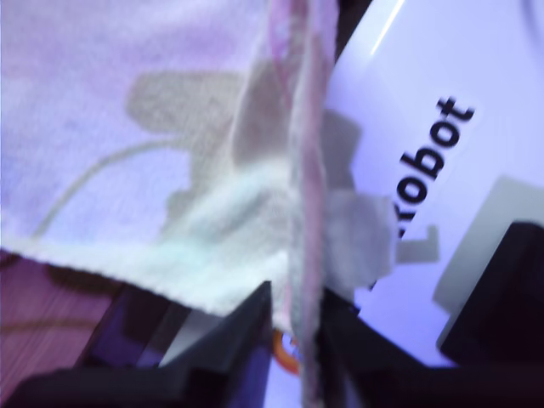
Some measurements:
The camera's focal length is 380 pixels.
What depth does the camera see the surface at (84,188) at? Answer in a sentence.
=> Measured from the camera, the surface at (84,188) is 20.1 cm away.
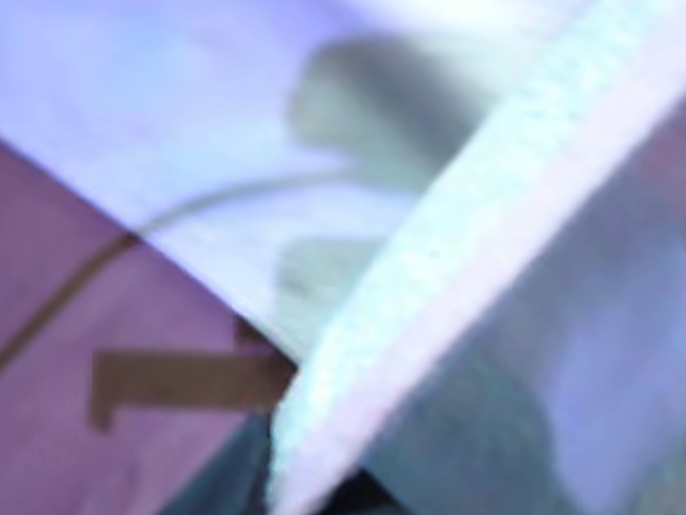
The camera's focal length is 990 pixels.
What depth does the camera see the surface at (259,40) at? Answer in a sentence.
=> Measured from the camera, the surface at (259,40) is 27.6 cm away.
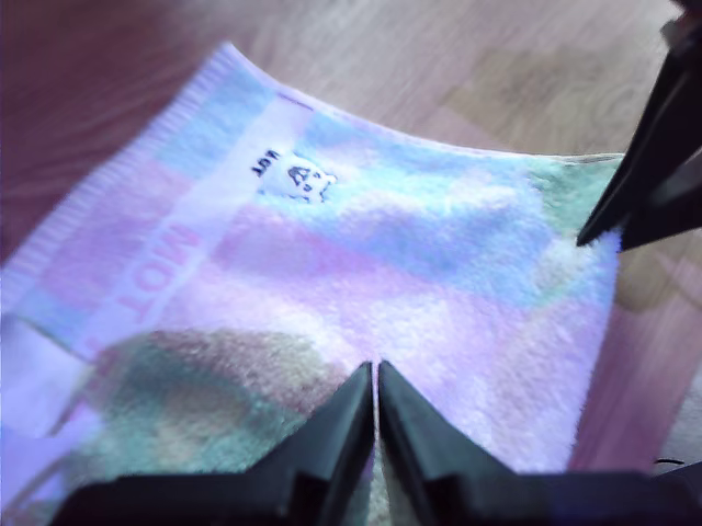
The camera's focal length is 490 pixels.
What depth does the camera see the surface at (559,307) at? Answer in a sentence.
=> Measured from the camera, the surface at (559,307) is 21.1 cm away.
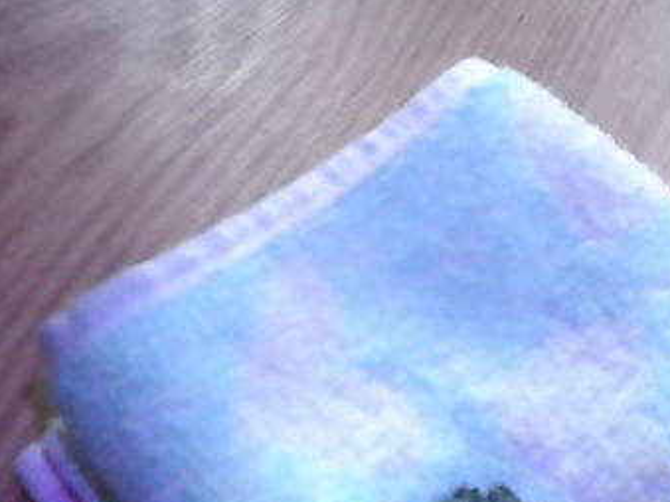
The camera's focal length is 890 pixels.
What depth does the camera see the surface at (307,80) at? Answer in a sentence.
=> Measured from the camera, the surface at (307,80) is 20.3 cm away.
